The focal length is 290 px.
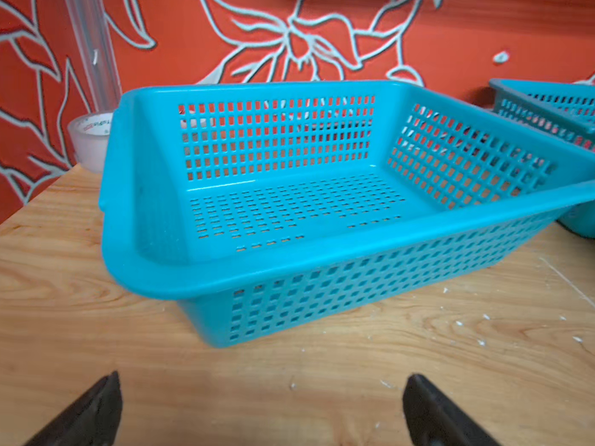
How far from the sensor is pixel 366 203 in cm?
35.5

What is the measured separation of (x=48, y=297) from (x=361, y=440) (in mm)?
238

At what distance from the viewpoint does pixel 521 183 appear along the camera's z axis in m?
0.286

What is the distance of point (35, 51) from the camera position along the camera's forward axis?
12.62 inches

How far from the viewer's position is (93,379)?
16.2 cm

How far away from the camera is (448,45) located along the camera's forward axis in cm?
44.9

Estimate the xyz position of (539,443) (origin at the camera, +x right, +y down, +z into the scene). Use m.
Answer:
(0.137, 0.119, 0.181)

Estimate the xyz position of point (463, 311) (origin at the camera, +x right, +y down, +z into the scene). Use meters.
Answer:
(0.132, 0.068, 0.250)

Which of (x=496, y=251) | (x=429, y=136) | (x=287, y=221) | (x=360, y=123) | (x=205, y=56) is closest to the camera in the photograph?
(x=496, y=251)

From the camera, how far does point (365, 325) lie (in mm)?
225

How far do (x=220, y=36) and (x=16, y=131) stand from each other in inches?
11.23

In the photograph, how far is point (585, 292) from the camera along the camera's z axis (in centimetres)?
28.9

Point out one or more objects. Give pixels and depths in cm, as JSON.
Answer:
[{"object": "empty teal basket", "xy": [337, 249], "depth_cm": 12.8}]

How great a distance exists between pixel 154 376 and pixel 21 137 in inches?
13.29

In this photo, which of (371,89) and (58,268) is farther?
(371,89)

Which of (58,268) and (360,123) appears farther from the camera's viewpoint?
(360,123)

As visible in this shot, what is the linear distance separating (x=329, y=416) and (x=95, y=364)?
15.0cm

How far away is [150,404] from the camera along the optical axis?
0.158m
